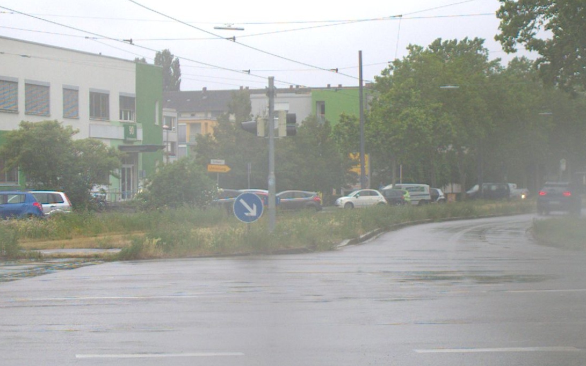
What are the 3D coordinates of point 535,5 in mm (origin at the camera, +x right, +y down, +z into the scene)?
(7327, -5325, 55988)

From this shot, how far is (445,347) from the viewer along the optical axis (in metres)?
16.3

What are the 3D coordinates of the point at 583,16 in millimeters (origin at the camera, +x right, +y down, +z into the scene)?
(9057, -5157, 57789)

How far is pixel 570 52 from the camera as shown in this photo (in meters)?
58.9

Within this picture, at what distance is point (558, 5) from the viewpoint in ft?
189

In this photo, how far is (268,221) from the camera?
36.1 metres

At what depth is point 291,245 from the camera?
35933mm

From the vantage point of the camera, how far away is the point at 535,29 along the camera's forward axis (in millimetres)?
55688

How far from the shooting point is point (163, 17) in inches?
1421

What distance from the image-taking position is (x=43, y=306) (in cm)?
2079

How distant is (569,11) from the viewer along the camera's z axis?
5874cm
